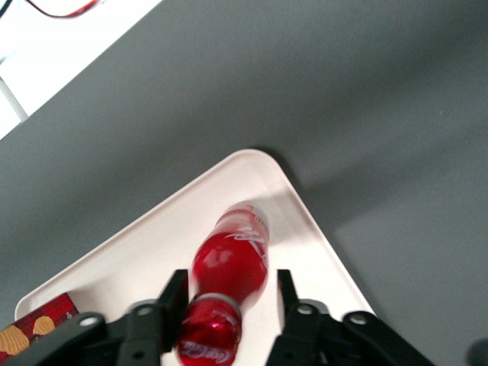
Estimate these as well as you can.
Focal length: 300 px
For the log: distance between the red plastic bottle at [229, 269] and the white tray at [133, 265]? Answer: 0.208 m
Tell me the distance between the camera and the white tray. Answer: It's roughly 0.322 m from the lens.
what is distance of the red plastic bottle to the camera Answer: Its depth is about 0.154 m.
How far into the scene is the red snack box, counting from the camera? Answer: 0.303 m from the camera.
